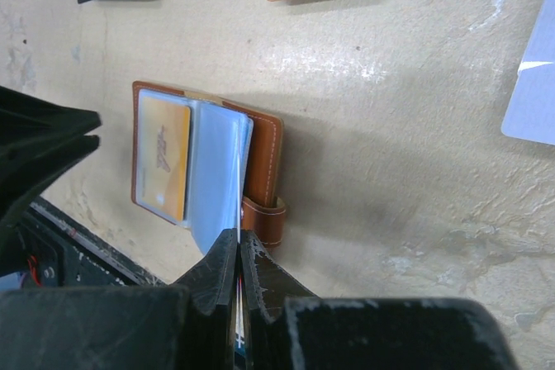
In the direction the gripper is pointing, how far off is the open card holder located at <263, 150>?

~5.4 centimeters

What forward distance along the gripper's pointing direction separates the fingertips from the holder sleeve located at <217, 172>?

~6.4 centimeters

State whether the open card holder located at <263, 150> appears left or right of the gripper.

right

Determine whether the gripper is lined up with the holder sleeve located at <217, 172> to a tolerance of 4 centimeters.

yes

